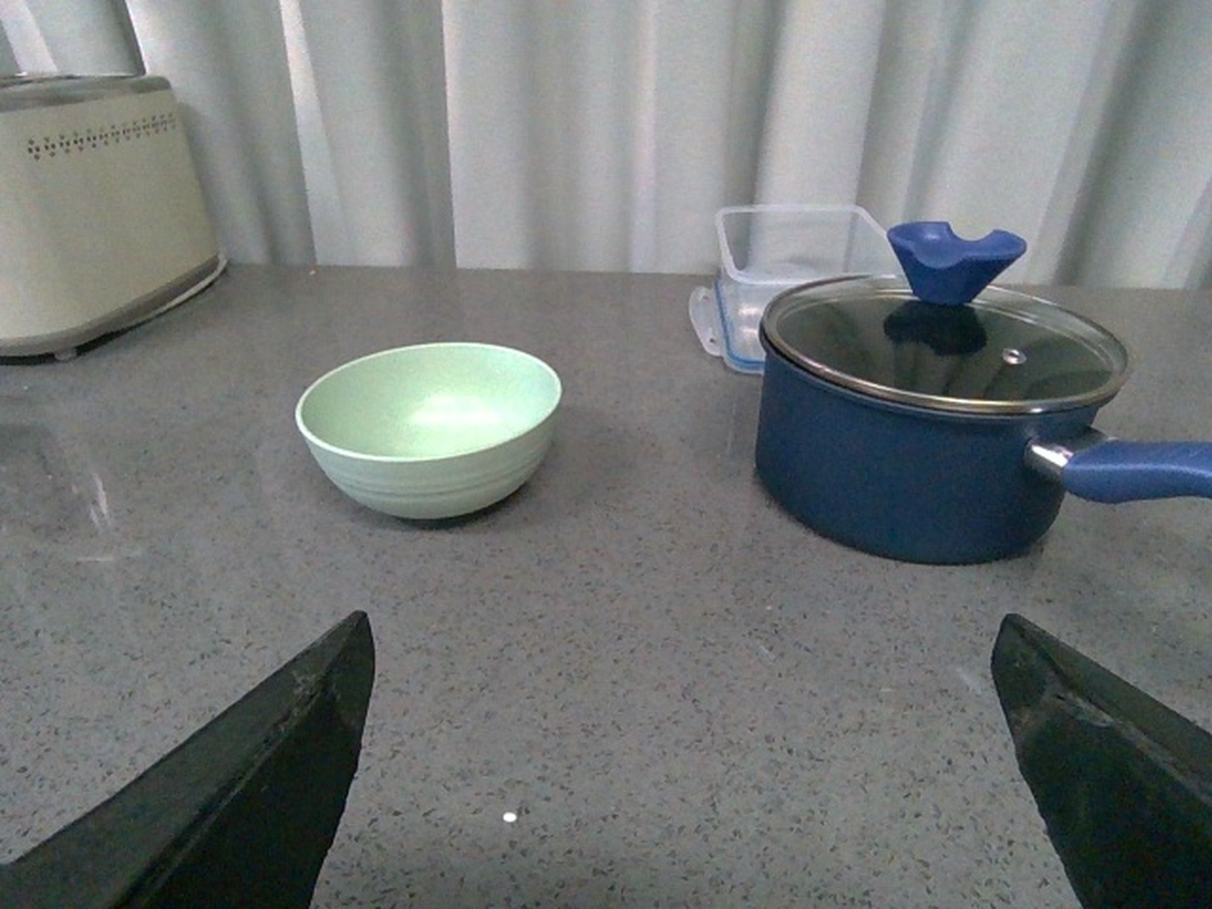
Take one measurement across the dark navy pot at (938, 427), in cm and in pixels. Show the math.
True span ≈ 16.8 cm
Edges: (916, 222), (1012, 553)
Apparent span = √((1012 − 916)² + (553 − 222)²) = 345 px
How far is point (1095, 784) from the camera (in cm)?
8.1
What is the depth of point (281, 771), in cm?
7.6
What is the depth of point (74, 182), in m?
0.561
